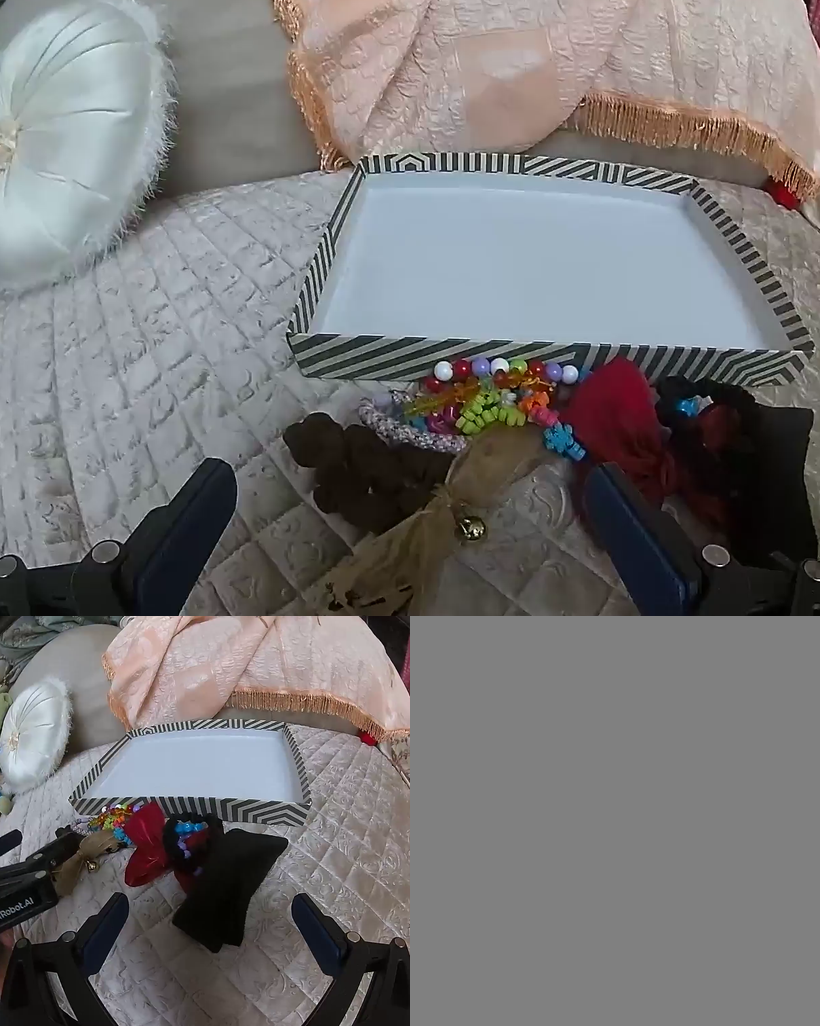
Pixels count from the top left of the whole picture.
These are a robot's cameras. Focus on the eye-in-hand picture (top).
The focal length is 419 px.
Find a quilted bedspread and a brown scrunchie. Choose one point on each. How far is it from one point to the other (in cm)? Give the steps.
Quilted bedspread: at (77, 453), depth ≈ 20.6 cm
Brown scrunchie: at (348, 466), depth ≈ 17.4 cm
Difference across the image ≈ 19.4 cm
Depth difference = 20.6 - 17.4 = 3.2 cm
Total distance = √(difference across the image² + depth difference²) = √(19.4² + 3.2²) = 19.7 cm
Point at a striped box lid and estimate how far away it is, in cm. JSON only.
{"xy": [348, 249], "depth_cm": 31.1}
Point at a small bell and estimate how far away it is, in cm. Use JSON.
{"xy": [474, 528], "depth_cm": 16.3}
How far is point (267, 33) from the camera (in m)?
0.36
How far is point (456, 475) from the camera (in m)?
0.16
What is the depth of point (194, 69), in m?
0.37
